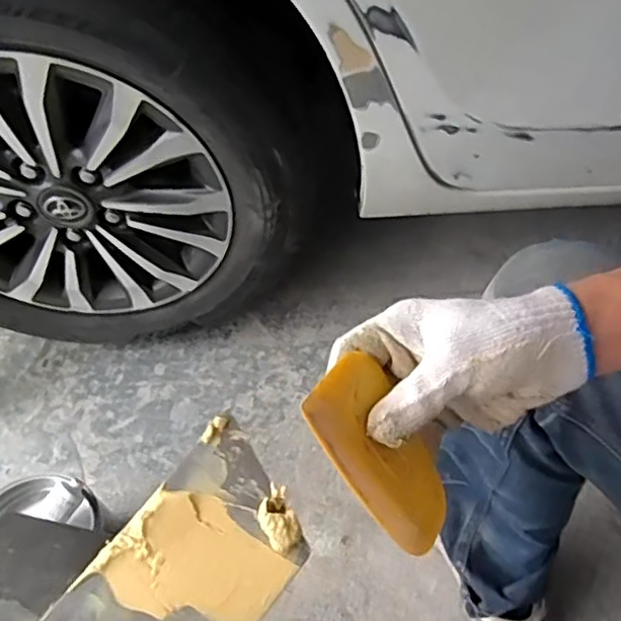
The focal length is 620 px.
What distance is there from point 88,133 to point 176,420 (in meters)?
0.428

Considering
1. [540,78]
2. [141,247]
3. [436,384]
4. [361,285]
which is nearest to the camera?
[436,384]

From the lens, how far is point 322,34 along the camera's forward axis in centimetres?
56.7

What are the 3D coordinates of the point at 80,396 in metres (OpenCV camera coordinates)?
(-0.352, 0.133, 0.954)

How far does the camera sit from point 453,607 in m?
0.747

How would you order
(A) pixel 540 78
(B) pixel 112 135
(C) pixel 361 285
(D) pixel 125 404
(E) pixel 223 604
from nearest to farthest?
(E) pixel 223 604
(A) pixel 540 78
(B) pixel 112 135
(D) pixel 125 404
(C) pixel 361 285

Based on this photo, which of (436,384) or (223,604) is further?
(436,384)

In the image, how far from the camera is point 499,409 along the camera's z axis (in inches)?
13.88

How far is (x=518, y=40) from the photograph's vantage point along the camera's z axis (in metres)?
0.597

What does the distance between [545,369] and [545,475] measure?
0.753 ft

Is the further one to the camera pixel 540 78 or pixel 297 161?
pixel 297 161

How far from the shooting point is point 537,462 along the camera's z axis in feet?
1.673

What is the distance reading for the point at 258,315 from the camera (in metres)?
1.027

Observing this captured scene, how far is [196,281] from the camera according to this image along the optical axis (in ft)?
2.876

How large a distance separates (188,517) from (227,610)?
0.143 feet

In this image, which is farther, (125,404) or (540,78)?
(125,404)

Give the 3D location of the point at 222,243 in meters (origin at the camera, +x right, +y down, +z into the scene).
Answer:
(-0.115, -0.087, 0.820)

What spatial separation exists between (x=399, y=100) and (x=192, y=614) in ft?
1.694

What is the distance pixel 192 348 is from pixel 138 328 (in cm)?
10.4

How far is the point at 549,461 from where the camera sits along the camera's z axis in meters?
0.506

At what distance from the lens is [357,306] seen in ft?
3.388

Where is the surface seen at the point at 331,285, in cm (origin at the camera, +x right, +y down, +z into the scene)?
(3.7, -4.3, 106.4)

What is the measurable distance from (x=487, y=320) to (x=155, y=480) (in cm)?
67.8
